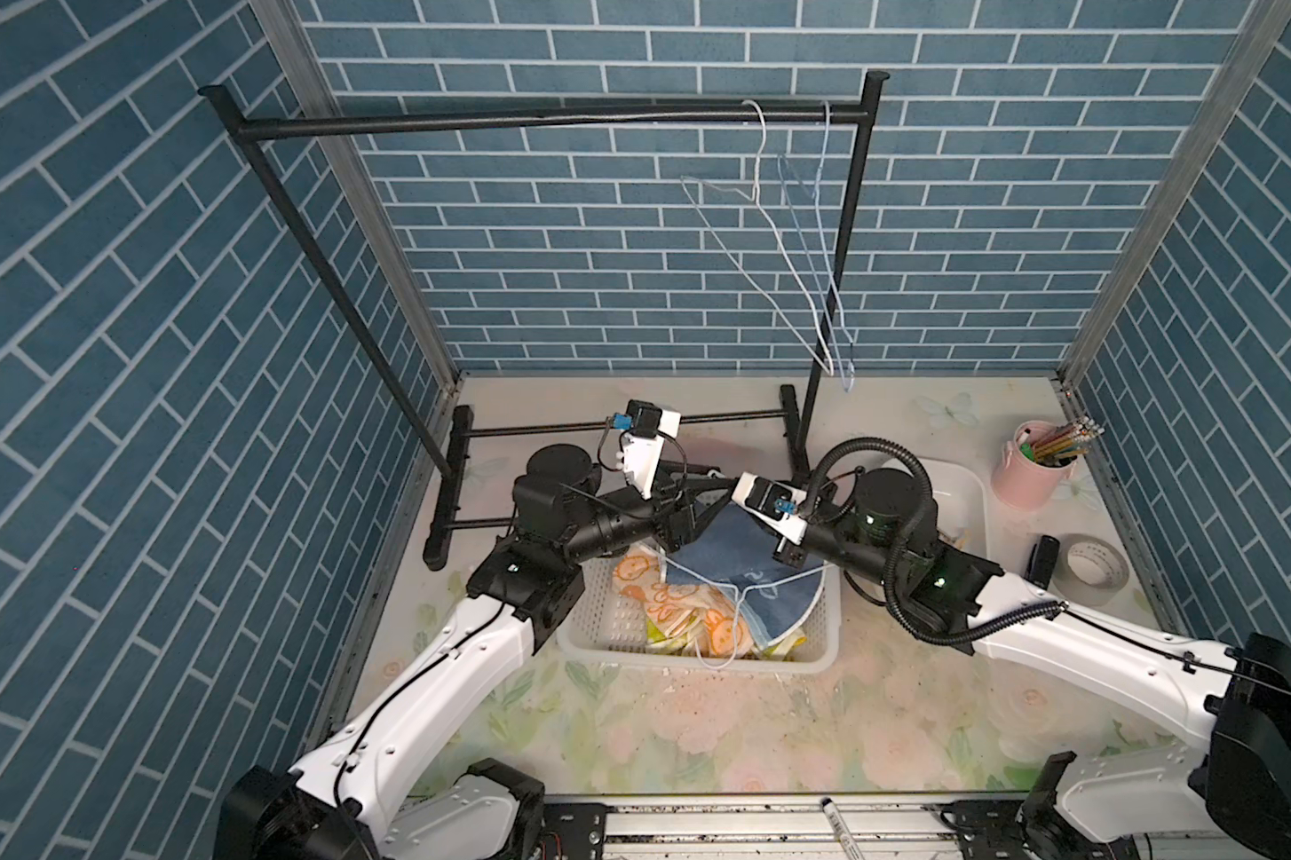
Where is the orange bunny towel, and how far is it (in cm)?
(713, 619), 82.5 cm
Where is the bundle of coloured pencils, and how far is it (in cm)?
(1071, 439), 93.3 cm
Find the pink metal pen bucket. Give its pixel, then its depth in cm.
(1027, 485), 101.8 cm
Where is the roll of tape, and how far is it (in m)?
(1089, 572), 0.986 m
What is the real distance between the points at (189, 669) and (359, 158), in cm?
69.0
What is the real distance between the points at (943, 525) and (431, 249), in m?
0.934
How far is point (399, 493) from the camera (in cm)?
111.5
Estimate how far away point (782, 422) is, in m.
1.149
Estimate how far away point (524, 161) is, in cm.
94.2
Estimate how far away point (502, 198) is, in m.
0.994
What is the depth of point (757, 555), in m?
0.897
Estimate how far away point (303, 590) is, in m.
0.856
